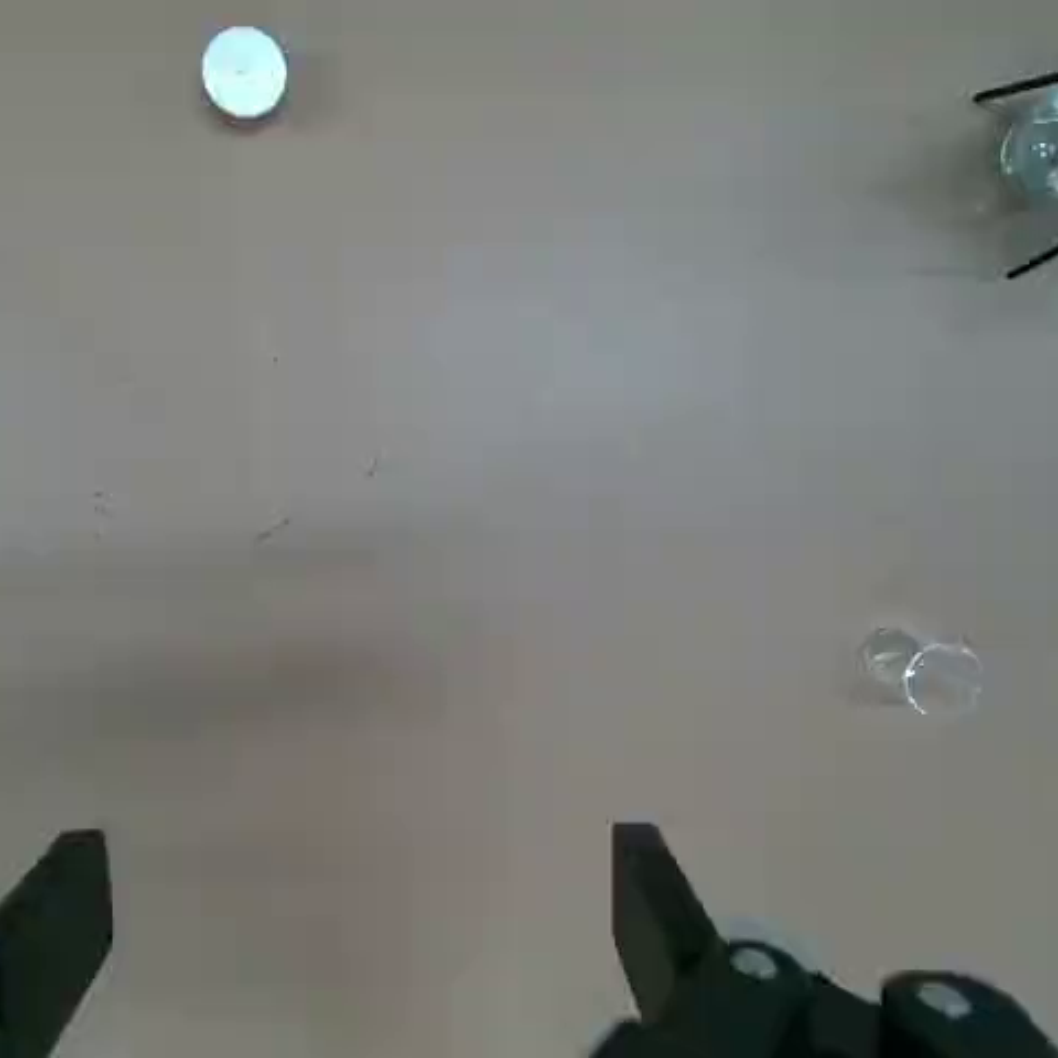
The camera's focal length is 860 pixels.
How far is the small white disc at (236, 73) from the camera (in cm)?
53.2
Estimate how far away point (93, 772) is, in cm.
61.7
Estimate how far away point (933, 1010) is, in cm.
8.8
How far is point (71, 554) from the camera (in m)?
0.60
